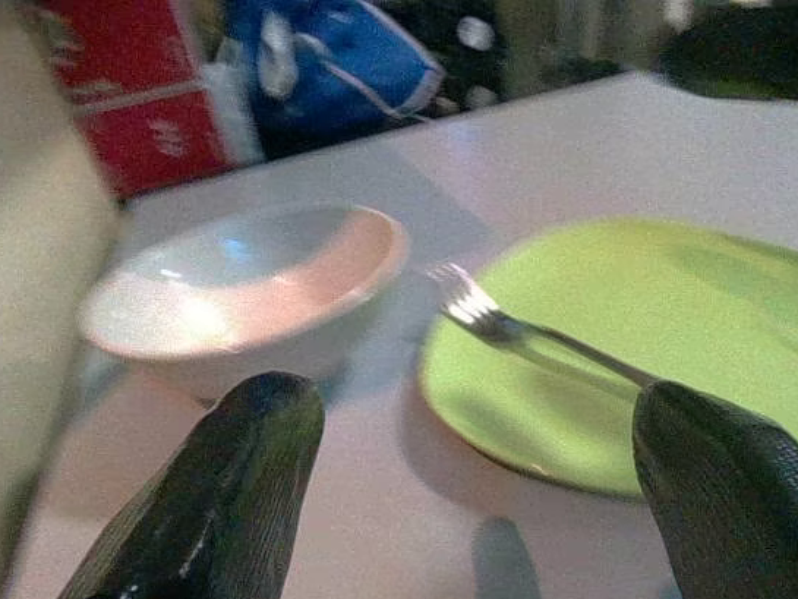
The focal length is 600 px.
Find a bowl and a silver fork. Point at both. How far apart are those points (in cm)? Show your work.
Bowl: pixel (251, 293), depth ≈ 35.4 cm
Silver fork: pixel (469, 306), depth ≈ 32.8 cm
Gap across the image ≈ 12.8 cm
Depth gap = 35.4 − 32.8 = 2.6 cm
Distance = √(gap across the image² + depth gap²) = √(12.8² + 2.6²) = 13.1 cm
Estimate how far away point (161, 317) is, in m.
0.319
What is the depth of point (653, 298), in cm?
32.3
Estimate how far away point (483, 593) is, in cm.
20.3
